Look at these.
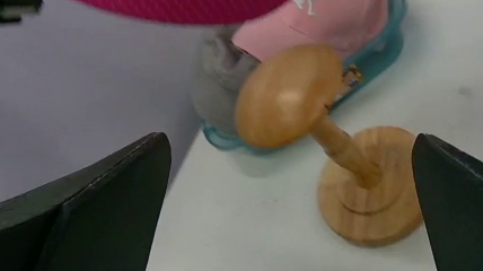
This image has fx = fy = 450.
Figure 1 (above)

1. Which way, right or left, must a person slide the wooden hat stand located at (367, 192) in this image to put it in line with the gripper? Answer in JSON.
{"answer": "left"}
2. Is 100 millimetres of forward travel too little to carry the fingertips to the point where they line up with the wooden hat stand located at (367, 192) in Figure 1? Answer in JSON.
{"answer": true}
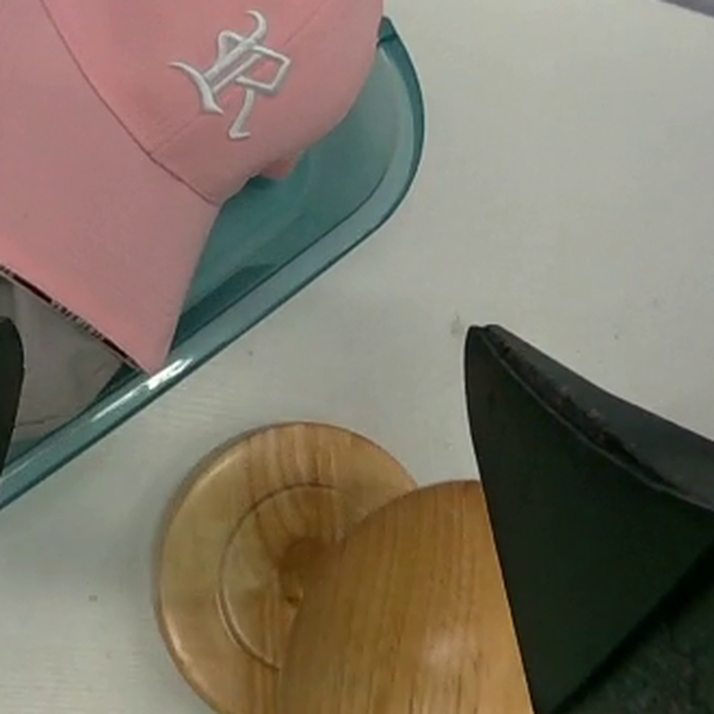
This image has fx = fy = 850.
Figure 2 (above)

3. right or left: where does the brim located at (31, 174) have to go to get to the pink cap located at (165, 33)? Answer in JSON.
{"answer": "right"}
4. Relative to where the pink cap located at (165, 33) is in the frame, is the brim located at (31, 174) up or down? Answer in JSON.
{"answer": "down"}
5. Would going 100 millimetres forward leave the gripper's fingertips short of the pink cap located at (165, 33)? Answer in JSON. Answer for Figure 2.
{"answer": true}
